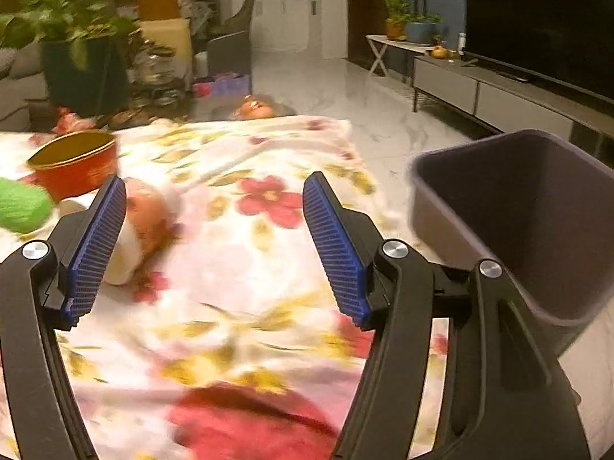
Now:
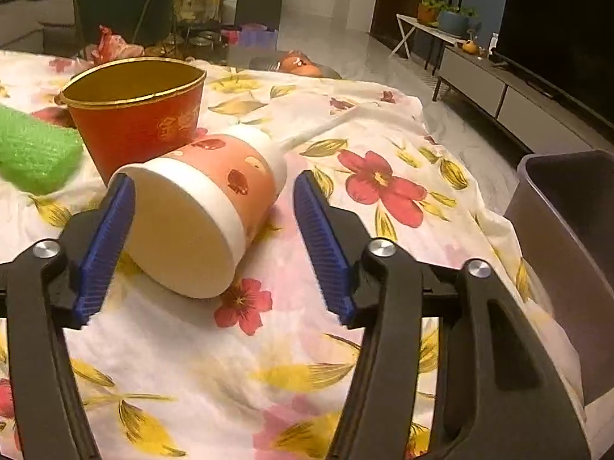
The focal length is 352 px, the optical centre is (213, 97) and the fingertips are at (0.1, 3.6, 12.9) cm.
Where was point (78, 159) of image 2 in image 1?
[50, 207]
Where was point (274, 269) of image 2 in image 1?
[174, 263]
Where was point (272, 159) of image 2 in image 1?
[166, 190]
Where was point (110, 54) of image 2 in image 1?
[66, 129]
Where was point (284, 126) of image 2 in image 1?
[206, 165]
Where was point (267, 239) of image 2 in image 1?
[170, 245]
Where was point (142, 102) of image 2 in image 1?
[74, 161]
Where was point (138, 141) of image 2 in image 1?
[76, 187]
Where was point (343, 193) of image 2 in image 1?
[232, 209]
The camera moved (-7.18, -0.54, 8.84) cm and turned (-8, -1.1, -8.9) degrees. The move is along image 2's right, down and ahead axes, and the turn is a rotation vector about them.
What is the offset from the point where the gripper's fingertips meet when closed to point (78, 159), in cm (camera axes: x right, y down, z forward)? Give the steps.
Match in image 1: (50, 207)
Lens distortion: too large to triangulate
Estimated depth ≈ 24.3 cm
Right of the camera ≈ -10.0 cm
Down from the camera ≈ 4.6 cm
From the fingertips = (right, down, depth) − fingertips = (-10.0, 4.6, 24.3) − (0.1, 3.6, 12.9) = (-10.1, 1.0, 11.4) cm
Between the fingers? no
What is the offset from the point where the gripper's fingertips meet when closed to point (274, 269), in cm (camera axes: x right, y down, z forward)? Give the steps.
Match in image 1: (174, 263)
Lens distortion: too large to triangulate
Estimated depth ≈ 16.3 cm
Right of the camera ≈ 3.2 cm
Down from the camera ≈ 8.8 cm
From the fingertips = (right, down, depth) − fingertips = (3.2, 8.8, 16.3) − (0.1, 3.6, 12.9) = (3.1, 5.2, 3.4) cm
Between the fingers? no
